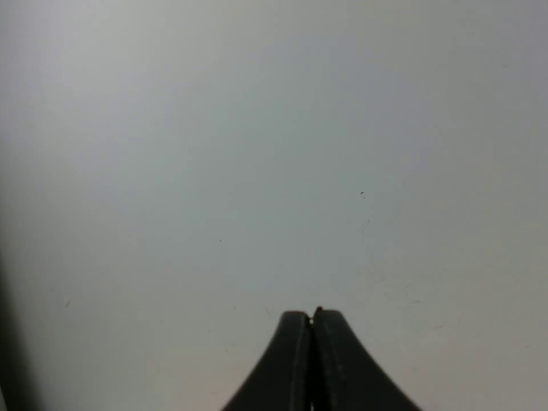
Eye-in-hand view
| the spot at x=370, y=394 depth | 7.8cm. |
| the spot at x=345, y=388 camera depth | 8.1cm. |
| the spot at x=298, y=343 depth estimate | 9.6cm. |
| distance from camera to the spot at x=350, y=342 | 9.7cm. |
